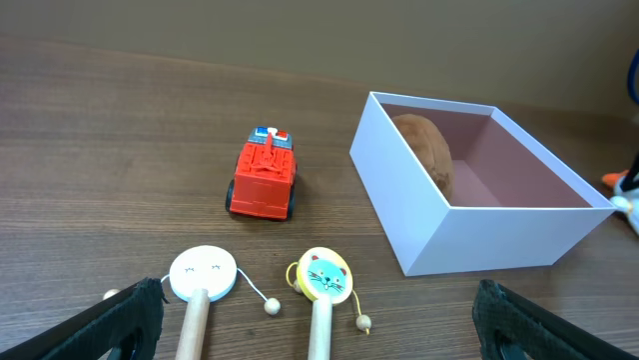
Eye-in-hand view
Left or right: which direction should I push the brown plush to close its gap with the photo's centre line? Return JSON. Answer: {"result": "left"}
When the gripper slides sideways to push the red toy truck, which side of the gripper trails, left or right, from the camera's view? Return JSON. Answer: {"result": "right"}
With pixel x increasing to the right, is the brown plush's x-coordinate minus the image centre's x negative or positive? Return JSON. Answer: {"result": "positive"}
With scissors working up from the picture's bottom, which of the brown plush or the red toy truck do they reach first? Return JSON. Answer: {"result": "the red toy truck"}
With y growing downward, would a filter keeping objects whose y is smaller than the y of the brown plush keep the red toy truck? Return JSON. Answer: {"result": "no"}
